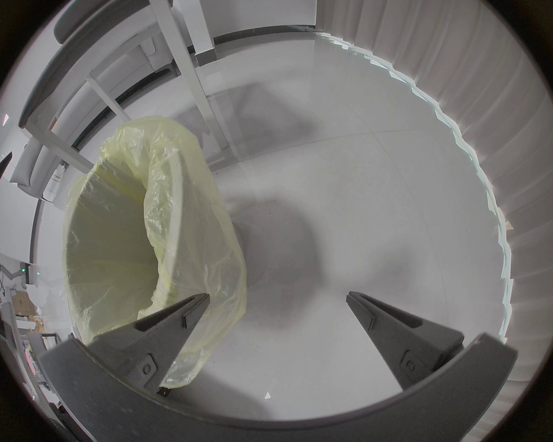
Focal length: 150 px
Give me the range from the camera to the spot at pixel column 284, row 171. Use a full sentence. From the viewpoint of this photo, the spot at pixel column 284, row 171 is 361 mm away.
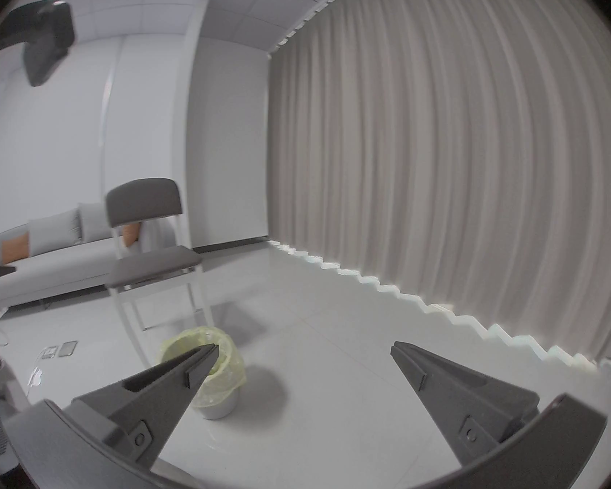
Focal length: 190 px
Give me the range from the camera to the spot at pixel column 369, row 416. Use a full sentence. From the viewpoint of this photo, the spot at pixel column 369, row 416 is 462 mm away.
